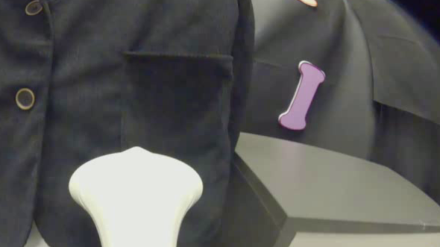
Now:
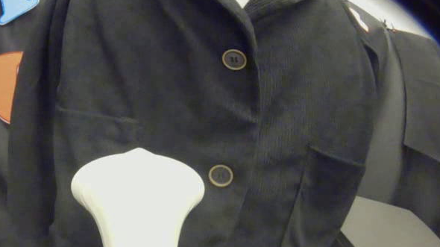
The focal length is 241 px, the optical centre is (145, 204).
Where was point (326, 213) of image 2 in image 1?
[179, 124]
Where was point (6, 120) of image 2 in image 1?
out of view
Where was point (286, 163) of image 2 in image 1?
[91, 71]
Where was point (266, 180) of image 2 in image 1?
[69, 93]
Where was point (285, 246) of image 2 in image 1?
hidden
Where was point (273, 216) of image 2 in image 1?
[91, 132]
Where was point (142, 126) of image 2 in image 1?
out of view
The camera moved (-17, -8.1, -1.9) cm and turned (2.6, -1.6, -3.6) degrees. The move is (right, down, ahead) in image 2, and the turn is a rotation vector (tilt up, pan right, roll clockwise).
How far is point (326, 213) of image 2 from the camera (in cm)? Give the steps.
In image 1: (179, 124)
Lens distortion: too large to triangulate
Depth by eye ≈ 22.1 cm
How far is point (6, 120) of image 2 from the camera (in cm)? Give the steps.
In image 1: out of view, so can't triangulate
Depth by eye ≈ 62.1 cm
